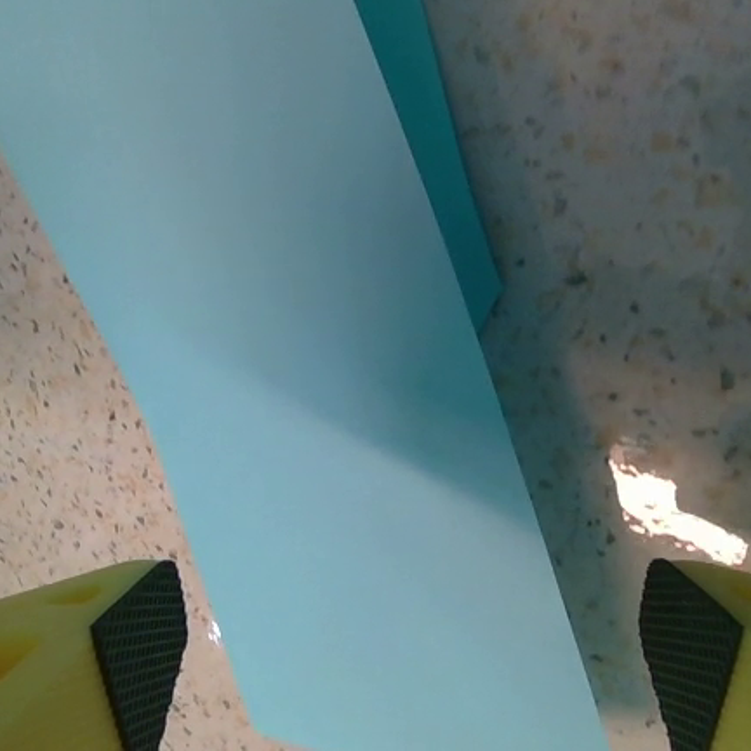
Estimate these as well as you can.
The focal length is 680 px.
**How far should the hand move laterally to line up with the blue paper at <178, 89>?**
Estimate: 4.4 centimetres to the left.

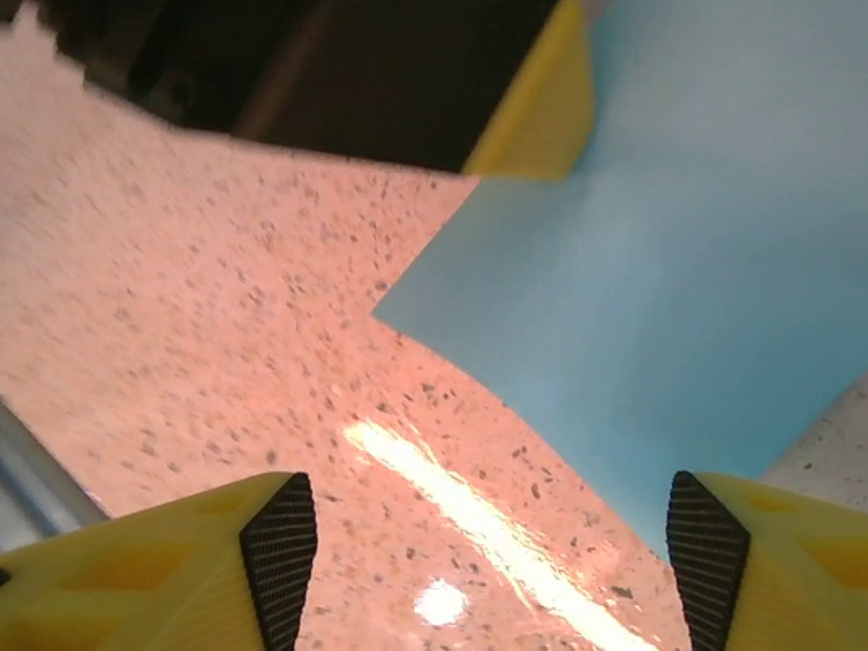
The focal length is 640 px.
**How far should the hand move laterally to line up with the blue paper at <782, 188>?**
Estimate: 6.4 centimetres to the right.

